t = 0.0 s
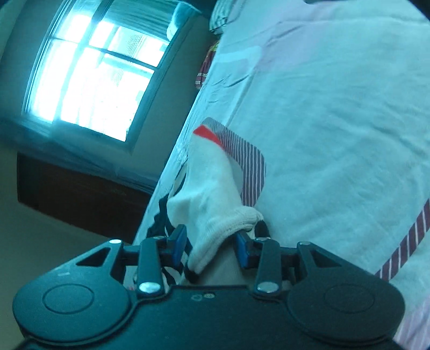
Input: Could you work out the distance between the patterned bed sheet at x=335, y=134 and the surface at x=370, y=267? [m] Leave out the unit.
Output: 0.084
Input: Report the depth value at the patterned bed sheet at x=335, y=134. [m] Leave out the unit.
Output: 0.110
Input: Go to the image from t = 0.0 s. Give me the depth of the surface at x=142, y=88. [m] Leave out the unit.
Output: 1.749
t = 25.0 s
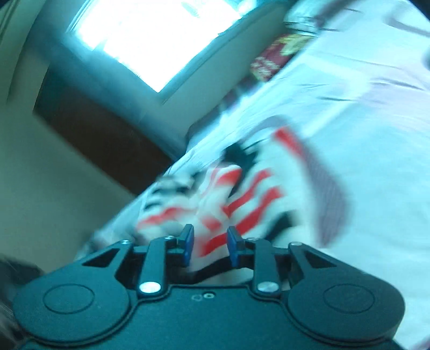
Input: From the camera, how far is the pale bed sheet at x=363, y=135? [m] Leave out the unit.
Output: 0.160
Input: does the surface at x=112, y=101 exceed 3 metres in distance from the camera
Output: No
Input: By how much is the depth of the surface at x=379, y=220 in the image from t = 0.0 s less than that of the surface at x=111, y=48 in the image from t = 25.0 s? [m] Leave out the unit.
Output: 1.432
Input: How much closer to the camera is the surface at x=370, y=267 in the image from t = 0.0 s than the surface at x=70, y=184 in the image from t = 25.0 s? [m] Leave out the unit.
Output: 1.855
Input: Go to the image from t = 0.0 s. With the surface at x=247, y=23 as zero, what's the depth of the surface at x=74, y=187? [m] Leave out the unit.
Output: 1.601
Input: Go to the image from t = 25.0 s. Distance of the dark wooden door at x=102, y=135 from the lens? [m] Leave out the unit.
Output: 2.005
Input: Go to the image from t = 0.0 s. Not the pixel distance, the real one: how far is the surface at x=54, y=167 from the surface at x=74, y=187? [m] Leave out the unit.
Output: 0.339
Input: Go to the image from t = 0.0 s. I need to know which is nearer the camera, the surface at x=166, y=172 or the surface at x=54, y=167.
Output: surface at x=166, y=172
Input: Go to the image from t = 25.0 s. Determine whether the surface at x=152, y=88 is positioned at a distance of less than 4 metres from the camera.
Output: Yes
